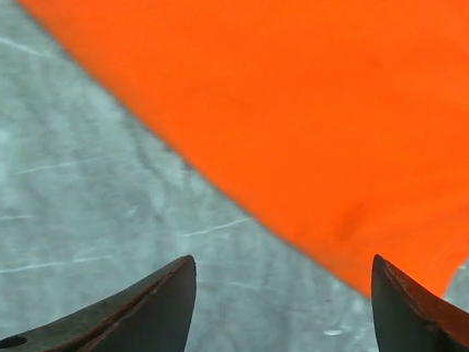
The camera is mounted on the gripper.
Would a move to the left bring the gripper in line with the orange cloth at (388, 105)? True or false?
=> false
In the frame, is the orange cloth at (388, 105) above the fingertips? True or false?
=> True.
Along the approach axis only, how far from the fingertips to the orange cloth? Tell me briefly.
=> Around 90 mm to go.
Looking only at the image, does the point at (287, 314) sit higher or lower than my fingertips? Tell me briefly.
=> The point at (287, 314) is lower in the image.
